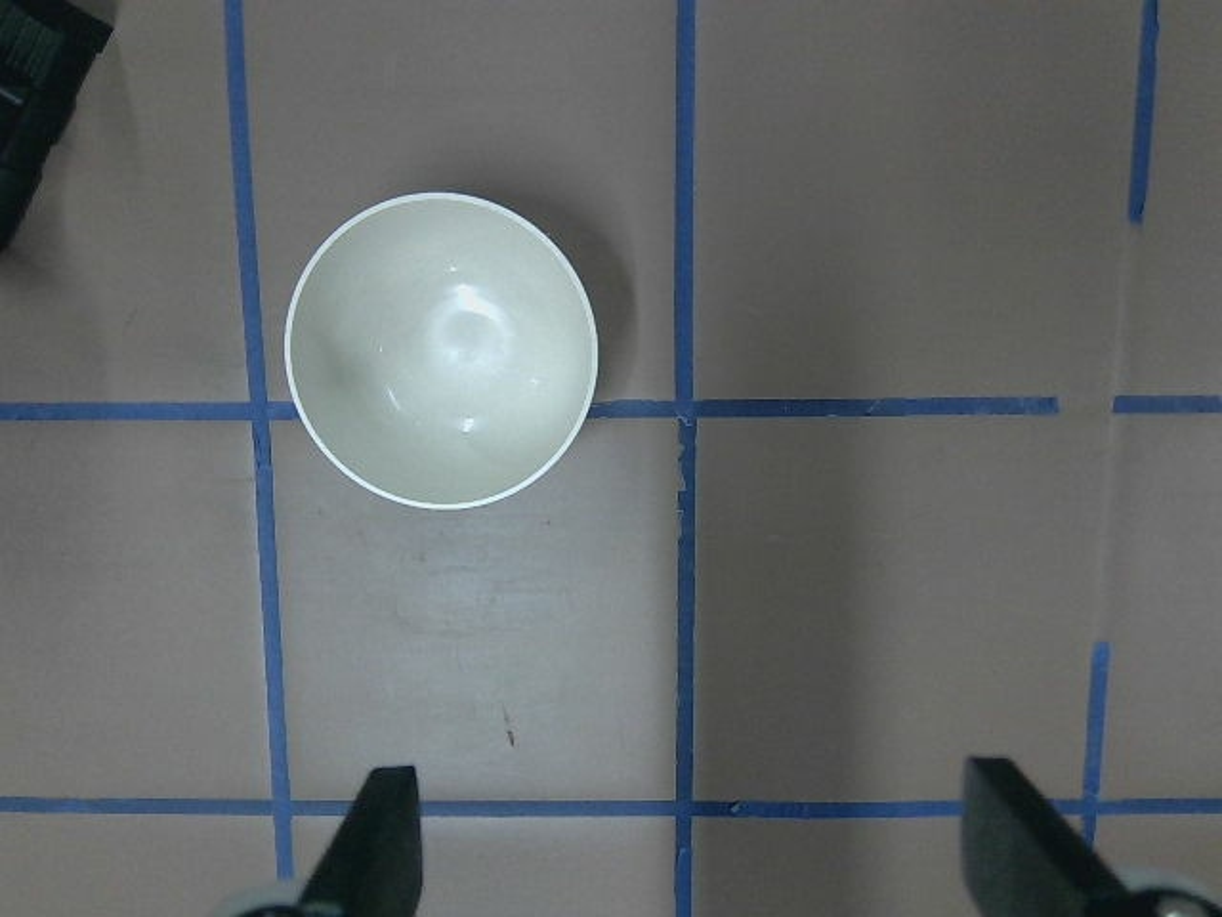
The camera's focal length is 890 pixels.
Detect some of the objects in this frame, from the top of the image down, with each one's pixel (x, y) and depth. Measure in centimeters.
black plastic object: [48, 48]; 45.4 cm
white bowl: [442, 352]; 49.1 cm

